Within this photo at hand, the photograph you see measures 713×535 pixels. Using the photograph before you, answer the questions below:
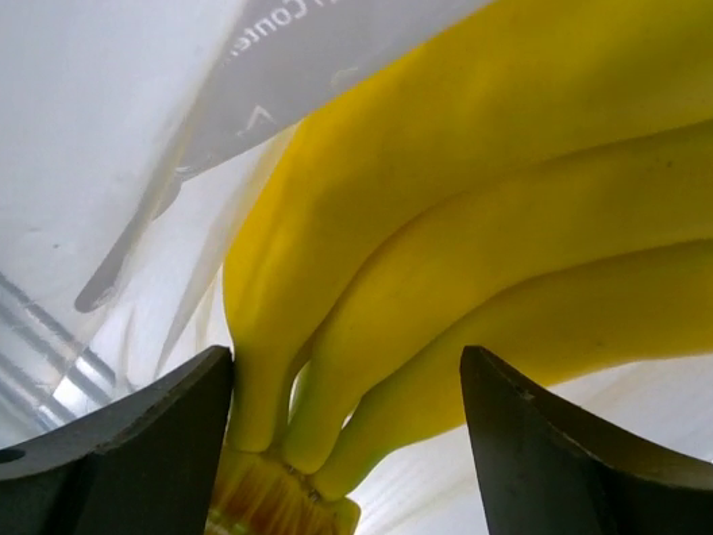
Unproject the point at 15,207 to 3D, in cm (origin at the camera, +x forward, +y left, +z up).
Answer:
(26.7, 17.3, 3.0)

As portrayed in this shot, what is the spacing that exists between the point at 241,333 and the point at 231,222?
0.088 m

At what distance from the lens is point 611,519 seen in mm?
62

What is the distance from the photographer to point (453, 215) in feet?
0.573

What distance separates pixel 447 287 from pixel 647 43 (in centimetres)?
9.3

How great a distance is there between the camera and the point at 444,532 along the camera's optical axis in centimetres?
24.7

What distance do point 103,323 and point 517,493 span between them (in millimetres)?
240

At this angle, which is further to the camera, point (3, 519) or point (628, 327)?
point (628, 327)

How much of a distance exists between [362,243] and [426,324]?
3.3cm

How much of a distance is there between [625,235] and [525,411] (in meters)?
0.106

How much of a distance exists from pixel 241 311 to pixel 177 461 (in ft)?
0.204

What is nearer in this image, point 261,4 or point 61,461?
point 61,461

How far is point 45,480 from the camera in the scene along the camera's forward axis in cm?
5.8

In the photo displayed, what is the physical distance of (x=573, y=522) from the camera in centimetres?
7.2

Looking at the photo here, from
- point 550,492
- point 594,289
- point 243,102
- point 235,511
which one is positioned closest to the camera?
point 550,492

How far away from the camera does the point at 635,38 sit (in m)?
0.156

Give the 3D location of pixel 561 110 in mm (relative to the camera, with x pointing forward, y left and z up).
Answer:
(165, -64, 49)

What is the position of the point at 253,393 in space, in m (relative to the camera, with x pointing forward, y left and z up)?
(0.151, 0.030, -0.036)

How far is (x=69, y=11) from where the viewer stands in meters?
0.224

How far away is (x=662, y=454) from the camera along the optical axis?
76 millimetres

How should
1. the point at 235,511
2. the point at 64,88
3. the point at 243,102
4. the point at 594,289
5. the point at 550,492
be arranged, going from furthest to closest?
the point at 64,88
the point at 243,102
the point at 594,289
the point at 235,511
the point at 550,492

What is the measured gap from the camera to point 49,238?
0.875 feet

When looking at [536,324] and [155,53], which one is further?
[155,53]
